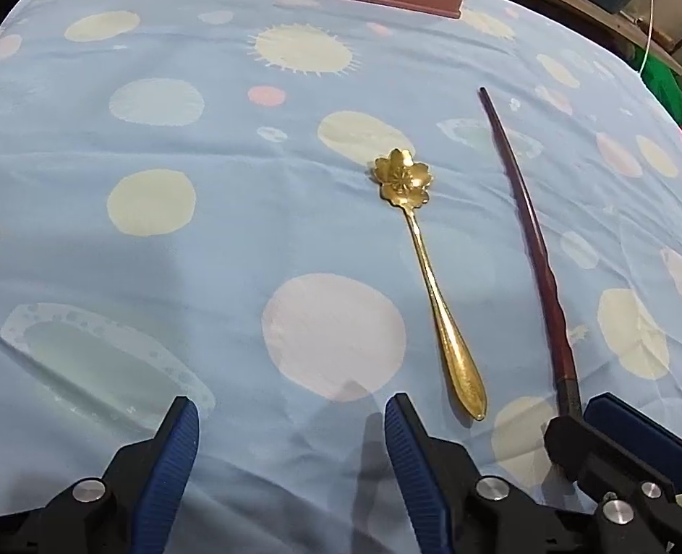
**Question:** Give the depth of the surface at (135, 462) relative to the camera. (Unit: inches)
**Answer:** 3.2 inches

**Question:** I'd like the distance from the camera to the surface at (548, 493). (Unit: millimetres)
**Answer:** 131 millimetres

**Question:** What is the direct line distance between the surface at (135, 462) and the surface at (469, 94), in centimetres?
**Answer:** 27.6 centimetres

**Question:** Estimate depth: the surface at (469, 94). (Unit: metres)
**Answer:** 0.267 metres

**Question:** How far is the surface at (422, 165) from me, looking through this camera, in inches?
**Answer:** 7.8 inches

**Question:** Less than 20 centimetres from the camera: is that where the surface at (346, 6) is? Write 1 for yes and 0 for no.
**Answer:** 0

